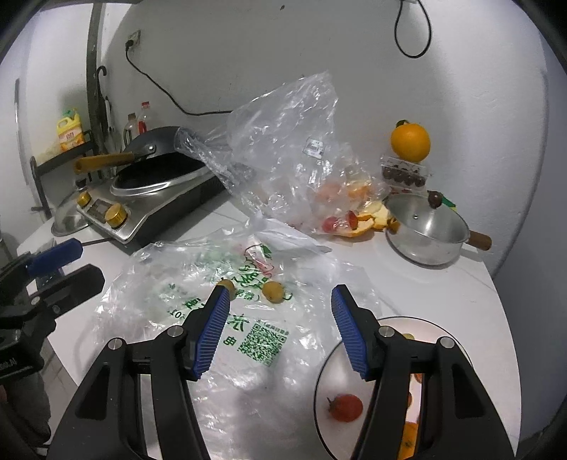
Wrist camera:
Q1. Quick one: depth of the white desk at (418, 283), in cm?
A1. Around 27.4 cm.

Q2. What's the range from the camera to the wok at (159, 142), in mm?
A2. 440 mm or so.

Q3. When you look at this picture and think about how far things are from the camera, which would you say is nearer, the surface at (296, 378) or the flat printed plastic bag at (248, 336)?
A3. The surface at (296, 378), I think.

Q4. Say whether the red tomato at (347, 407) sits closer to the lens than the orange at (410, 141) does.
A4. yes

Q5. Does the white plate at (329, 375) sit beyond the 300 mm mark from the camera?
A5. no

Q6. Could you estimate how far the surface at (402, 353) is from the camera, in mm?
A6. The camera is 61 mm from the surface at (402, 353).

